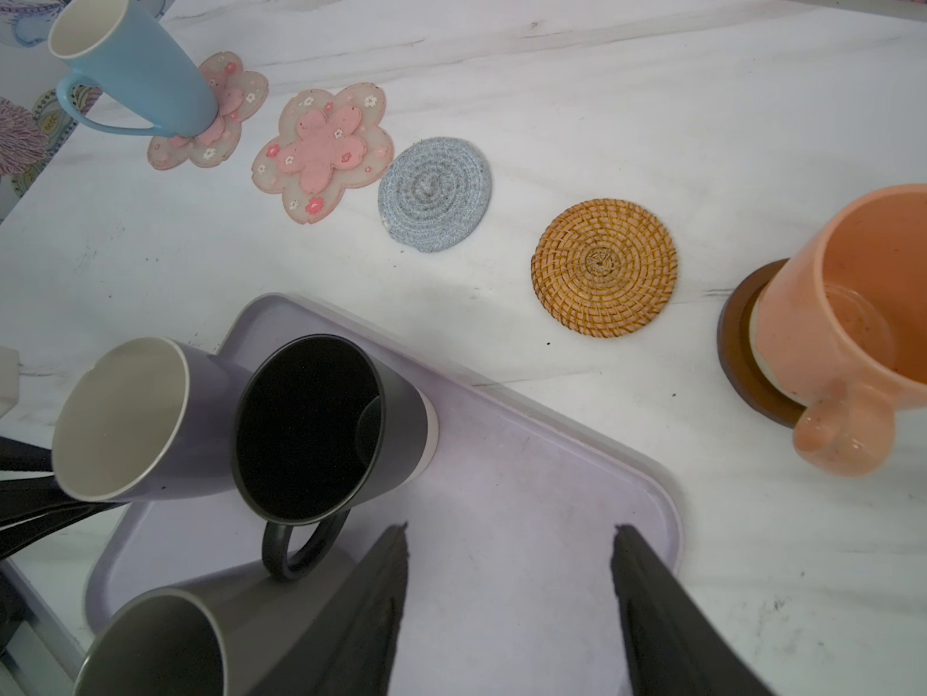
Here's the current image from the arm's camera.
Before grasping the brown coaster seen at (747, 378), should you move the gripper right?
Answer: yes
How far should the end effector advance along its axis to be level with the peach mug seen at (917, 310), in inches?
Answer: 5.4 in
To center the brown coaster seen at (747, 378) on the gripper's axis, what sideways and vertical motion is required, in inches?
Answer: right: 6.0 in, down: 1.9 in
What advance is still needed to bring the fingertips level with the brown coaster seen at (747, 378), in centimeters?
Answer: 15.2 cm
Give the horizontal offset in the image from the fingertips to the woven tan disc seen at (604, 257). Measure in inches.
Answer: right: 2.8 in
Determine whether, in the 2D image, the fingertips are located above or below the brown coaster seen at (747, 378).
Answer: below
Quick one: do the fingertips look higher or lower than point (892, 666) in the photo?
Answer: higher
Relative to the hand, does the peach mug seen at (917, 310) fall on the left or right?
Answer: right
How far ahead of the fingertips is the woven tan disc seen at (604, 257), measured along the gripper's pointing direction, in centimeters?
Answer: 23.0 cm
